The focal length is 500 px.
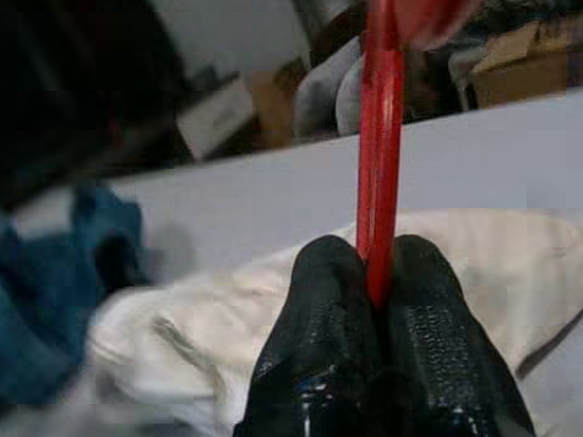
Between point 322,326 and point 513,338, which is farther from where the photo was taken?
point 513,338

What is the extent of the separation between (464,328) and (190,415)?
11.34 inches

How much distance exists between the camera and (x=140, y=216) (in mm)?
667

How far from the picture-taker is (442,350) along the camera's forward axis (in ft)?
0.204

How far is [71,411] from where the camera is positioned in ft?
1.605

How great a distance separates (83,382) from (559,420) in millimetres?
453

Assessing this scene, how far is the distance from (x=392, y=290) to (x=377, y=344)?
0.036 feet

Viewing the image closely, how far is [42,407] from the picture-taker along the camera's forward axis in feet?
1.699

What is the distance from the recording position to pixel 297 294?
0.073m

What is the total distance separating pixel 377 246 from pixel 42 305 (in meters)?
0.615

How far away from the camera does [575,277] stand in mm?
309

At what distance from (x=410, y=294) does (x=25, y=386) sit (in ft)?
1.794

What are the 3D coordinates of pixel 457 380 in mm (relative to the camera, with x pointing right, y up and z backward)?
(20, -20, -59)

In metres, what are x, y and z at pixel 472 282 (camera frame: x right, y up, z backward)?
(0.123, -0.044, -0.329)

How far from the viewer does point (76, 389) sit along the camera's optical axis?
1.711 feet

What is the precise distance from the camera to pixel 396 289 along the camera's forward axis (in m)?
0.074

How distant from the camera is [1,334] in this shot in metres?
0.524

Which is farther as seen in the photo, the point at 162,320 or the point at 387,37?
the point at 162,320

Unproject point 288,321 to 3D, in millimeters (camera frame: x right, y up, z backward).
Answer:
(0, -14, -69)

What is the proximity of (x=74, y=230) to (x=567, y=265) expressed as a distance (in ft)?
1.679

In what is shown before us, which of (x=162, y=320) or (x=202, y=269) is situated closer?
(x=162, y=320)

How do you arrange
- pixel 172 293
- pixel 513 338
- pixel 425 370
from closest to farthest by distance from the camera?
pixel 425 370 → pixel 513 338 → pixel 172 293

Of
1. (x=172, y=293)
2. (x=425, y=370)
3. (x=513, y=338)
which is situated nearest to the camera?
(x=425, y=370)
